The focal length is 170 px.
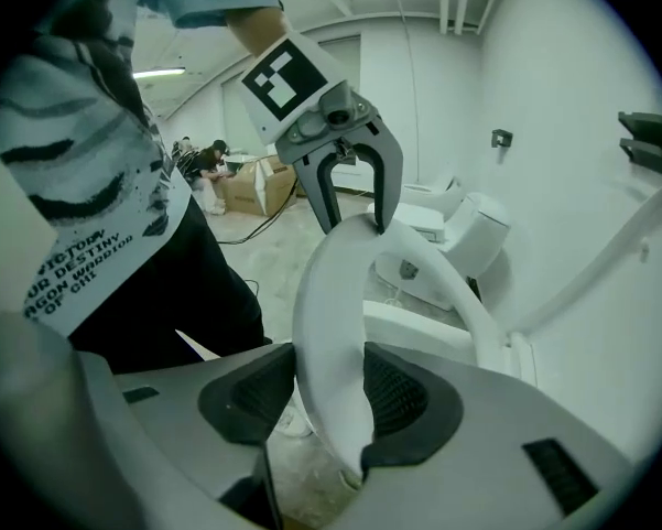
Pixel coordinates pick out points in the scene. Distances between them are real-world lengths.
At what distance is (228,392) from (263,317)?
890 mm

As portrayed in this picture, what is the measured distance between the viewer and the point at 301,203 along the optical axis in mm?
2003

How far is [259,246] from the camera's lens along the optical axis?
1.309 m

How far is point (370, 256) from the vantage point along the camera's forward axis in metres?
0.148

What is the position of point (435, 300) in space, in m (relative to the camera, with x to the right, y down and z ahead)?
(0.609, 0.207, 0.876)

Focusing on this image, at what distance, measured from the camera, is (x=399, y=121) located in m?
1.638

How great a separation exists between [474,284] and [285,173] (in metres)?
1.975

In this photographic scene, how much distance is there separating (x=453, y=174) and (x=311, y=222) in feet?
4.711

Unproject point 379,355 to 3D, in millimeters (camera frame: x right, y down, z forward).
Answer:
(24, 45, 77)

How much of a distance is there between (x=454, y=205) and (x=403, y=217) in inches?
38.18

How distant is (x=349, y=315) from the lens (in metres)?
0.114

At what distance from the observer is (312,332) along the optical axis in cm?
10.1

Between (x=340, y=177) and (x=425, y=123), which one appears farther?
(x=340, y=177)

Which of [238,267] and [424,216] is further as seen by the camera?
[238,267]

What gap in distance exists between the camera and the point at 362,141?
135mm

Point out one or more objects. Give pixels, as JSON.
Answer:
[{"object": "shirt hem", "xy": [85, 274]}]

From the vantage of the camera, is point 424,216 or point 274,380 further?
point 424,216

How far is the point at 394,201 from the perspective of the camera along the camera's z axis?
15.6 cm
